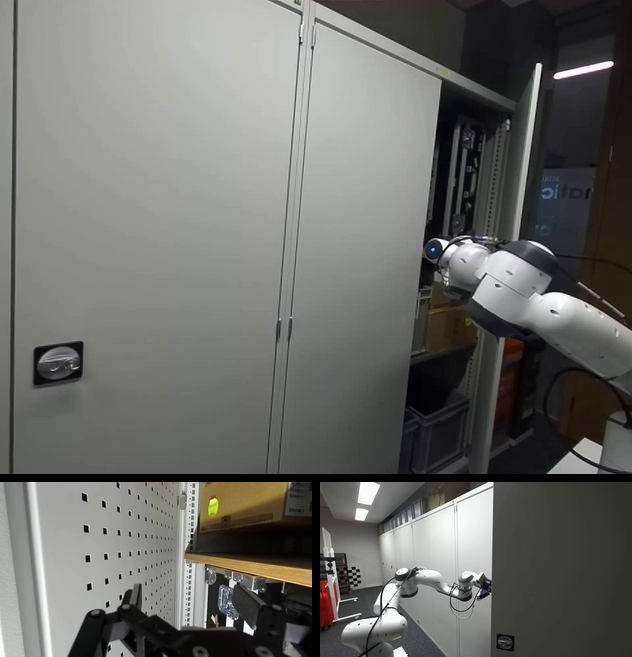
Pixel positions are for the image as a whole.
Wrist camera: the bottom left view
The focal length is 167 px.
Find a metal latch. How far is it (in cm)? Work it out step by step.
Position in the image: (226, 601)
Edge pixels: (223, 584), (230, 618)
Span in pixels = sqrt((230 - 223)**2 + (618 - 584)**2) = 35 px
Actual span ~ 11.8 cm
Depth = focal length * actual span / span in pixels = 167 * 11.8 / 35 = 56.3 cm
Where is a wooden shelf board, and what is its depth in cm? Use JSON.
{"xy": [244, 562], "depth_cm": 35.9}
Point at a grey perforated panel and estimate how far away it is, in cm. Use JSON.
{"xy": [122, 543], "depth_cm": 29.2}
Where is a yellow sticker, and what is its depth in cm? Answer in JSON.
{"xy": [213, 507], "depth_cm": 59.0}
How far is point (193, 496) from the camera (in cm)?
68.7
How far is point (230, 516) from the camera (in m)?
0.50
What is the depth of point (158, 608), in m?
0.51
